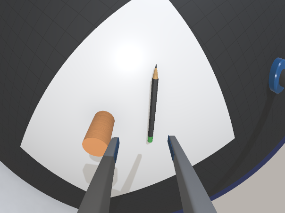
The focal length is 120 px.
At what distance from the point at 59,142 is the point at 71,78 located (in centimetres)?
15.4

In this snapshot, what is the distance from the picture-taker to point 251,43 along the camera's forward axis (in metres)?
0.143

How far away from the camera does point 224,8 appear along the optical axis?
117 mm

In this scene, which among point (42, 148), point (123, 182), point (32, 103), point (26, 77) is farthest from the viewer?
point (123, 182)

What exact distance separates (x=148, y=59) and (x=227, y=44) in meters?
0.132

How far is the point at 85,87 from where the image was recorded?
0.170 metres

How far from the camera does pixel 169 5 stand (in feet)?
0.398

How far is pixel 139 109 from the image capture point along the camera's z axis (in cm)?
19.2

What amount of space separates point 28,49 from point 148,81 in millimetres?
212

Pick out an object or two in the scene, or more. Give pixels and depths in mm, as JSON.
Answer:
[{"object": "pencil", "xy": [153, 105], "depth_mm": 180}, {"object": "cylinder", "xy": [99, 134], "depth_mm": 143}]

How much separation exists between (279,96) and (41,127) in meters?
0.623

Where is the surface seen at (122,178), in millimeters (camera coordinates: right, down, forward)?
(-55, 193, 291)

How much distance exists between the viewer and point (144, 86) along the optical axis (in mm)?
175

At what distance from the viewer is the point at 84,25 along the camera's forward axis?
128mm

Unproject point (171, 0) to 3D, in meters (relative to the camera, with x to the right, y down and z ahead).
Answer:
(0.039, -0.141, 0.118)

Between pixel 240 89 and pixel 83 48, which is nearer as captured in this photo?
pixel 83 48

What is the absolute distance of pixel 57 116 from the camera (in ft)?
0.622

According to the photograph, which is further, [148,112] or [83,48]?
[148,112]
